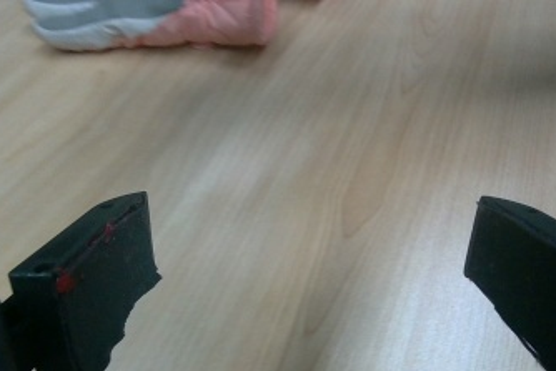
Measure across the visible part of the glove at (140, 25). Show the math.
Physical size ≈ 18.9 cm
Edges: (34, 25), (275, 25)
Apparent size = 275 − 34 = 241 px
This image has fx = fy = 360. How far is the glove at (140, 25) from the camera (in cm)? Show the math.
Depth = focal length × physical size ÷ apparent size = 360 × 18.9 ÷ 241 = 28.2 cm
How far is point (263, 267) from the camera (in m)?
0.199
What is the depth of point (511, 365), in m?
0.171
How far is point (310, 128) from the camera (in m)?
0.250
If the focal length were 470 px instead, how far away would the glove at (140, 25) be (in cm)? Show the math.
Depth = focal length × physical size ÷ apparent size = 470 × 18.9 ÷ 241 = 36.9 cm
